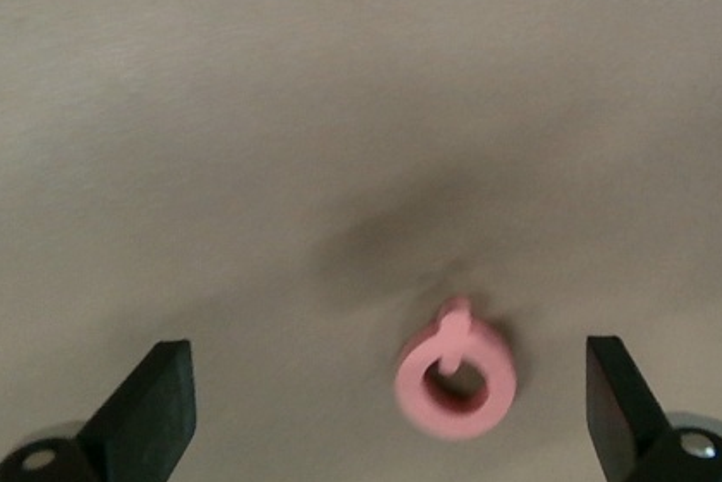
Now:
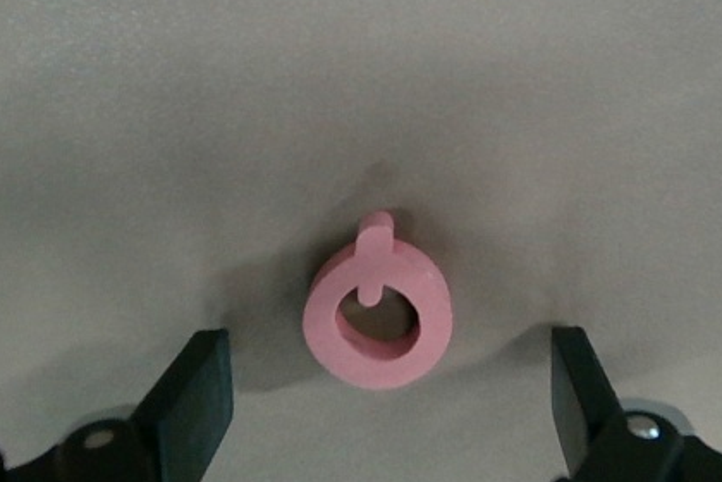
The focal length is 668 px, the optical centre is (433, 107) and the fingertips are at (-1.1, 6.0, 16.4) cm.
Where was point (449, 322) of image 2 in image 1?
[513, 386]
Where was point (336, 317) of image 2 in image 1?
[422, 382]
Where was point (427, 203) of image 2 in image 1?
[495, 289]
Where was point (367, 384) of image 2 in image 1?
[444, 435]
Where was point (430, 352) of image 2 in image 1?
[497, 408]
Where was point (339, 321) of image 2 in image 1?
[424, 384]
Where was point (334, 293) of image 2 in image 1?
[421, 362]
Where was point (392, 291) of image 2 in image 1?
[469, 361]
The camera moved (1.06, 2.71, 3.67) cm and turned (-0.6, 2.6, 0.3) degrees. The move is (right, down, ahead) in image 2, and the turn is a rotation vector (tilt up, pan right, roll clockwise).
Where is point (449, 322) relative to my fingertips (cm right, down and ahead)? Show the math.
Match in image 1: (513, 386)
Lens distortion: small
With the camera's turn undone = (513, 386) rotated by (0.6, -2.6, -0.3) degrees = (484, 376)
Disparity in y = 376 - 322 = 54 px
Pixels from centre = 376 - 107 = 269 px
Depth = (focal length · move down - pixels from centre · move ahead) / disparity = (668 · 2.71 - 269 · 3.67) / 54 = (1810.28 - 987.23) / 54 = 823.05 / 54 = 15.2 cm
Right of the camera = (x - centre x) · depth / focal length = (449 - 433) · 15.2 / 668 = 0.4 cm
Down from the camera = (y - centre y) · depth / focal length = (322 - 107) · 15.2 / 668 = 4.9 cm
From the fingertips = (right, down, depth) - fingertips = (0.4, 4.9, 15.2) - (-1.1, 6.0, 16.4) = (1.5, -1.1, -1.2) cm
Is that point where the fingertips would close? maybe
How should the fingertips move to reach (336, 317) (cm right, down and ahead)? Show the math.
Match in image 1: (422, 382)
Lens distortion: small
With the camera's turn undone = (422, 382) rotated by (0.6, -2.6, -0.3) degrees = (393, 374)
Disparity in x = 393 - 336 = 57 px
Pixels from centre = 393 - 433 = -40 px
Depth = (focal length · move right - pixels from centre · move ahead) / disparity = (668 · 1.06 - (-40) · 3.67) / 57 = (708.08 - (-146.8)) / 57 = 854.88 / 57 = 15.0 cm
Right of the camera = (x - centre x) · depth / focal length = (336 - 433) · 15.0 / 668 = -2.2 cm
Down from the camera = (y - centre y) · depth / focal length = (317 - 107) · 15.0 / 668 = 4.7 cm
From the fingertips = (right, down, depth) - fingertips = (-2.2, 4.7, 15.0) - (-1.1, 6.0, 16.4) = (-1.1, -1.3, -1.4) cm
Is that point where the fingertips would close? maybe
